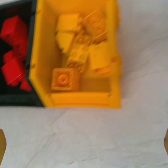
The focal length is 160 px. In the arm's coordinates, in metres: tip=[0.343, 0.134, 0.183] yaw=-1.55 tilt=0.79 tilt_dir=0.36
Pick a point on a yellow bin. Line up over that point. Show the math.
Yellow bin: pixel (75, 98)
Where the gripper would land: (118, 127)
Error right in the image ≈ -0.055 m
Error up in the image ≈ 0.042 m
Image right, in the arm's axes = (cos(yaw), sin(yaw)) = (cos(-1.55), sin(-1.55)) = (0.021, -1.000)
Image up, in the arm's axes = (-sin(yaw), cos(yaw)) = (1.000, 0.021)
Move = error right · image right + error up · image up = -0.055 · (0.021, -1.000) + 0.042 · (1.000, 0.021) = (0.041, 0.056) m
New position = tip + move = (0.343, 0.134) + (0.041, 0.056) = (0.384, 0.190) m
Distance to move = √(0.041² + 0.056²) = 0.069 m
Lined up before moving (within 0.02 m)? 0.069 ≥ 0.02, so no
